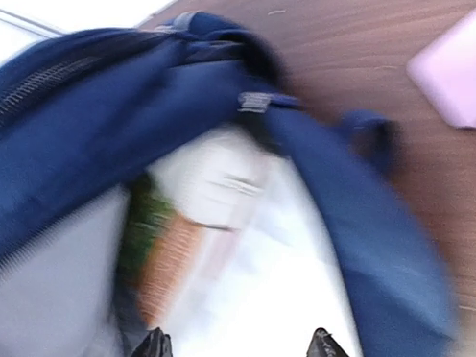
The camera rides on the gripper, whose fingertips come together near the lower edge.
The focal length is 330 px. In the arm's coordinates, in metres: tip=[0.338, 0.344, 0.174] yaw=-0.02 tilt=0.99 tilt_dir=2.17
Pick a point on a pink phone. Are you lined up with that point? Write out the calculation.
Pink phone: at (475, 72)
Spot straight below the gripper: (384, 299)
Error right in the image ≈ 0.101 m
Error up in the image ≈ 0.146 m
Image right, in the arm's axes = (cos(yaw), sin(yaw)) = (cos(-0.02), sin(-0.02)) = (1.000, -0.020)
Image up, in the arm's axes = (-sin(yaw), cos(yaw)) = (0.020, 1.000)
Move = error right * image right + error up * image up = 0.101 * (1.000, -0.020) + 0.146 * (0.020, 1.000) = (0.104, 0.144) m
Target = tip + move = (0.338, 0.344) + (0.104, 0.144) = (0.442, 0.488) m
Distance to move = sqrt(0.104^2 + 0.144^2) = 0.178 m
Lined up (within 0.02 m)? 0.178 >= 0.02, so no
